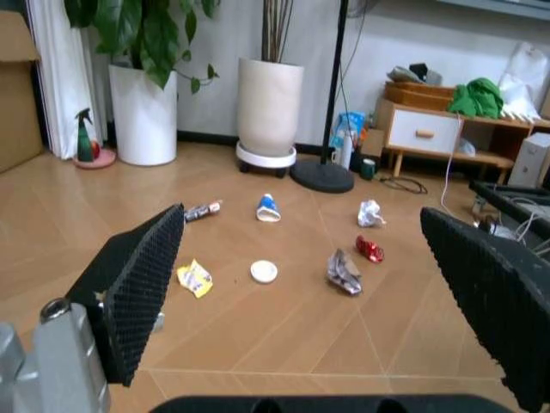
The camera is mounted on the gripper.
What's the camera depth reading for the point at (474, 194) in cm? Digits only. 192
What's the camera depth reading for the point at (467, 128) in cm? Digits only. 220
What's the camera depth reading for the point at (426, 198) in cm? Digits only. 175
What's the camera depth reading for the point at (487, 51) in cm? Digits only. 209
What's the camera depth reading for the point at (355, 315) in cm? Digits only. 89
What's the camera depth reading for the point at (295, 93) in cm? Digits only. 160
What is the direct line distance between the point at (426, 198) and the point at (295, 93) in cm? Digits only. 98
